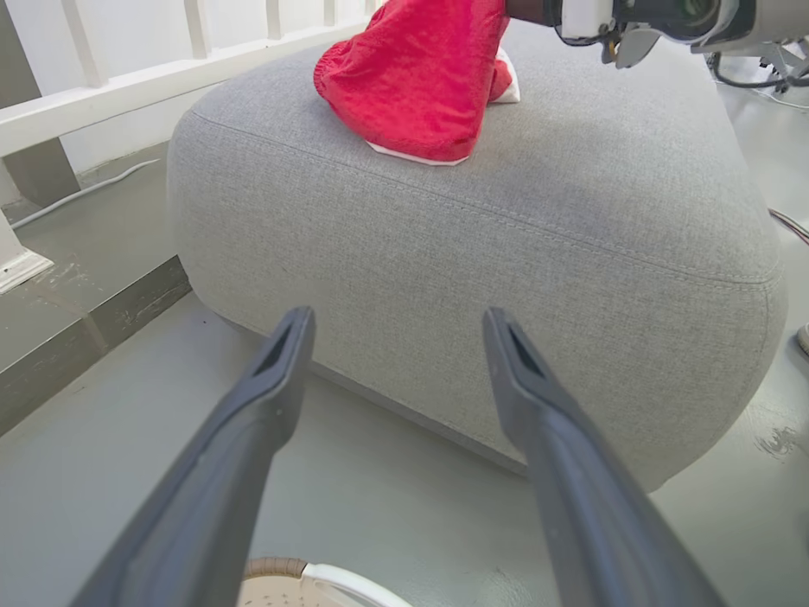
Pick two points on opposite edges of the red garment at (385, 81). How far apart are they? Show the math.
Real size ≈ 15.9 cm
Endpoints: (315, 81), (511, 81)
Size in the image = 511 - 315 = 196 px
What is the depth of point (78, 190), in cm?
73.7
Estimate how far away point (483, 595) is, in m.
0.39
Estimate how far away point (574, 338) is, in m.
0.28
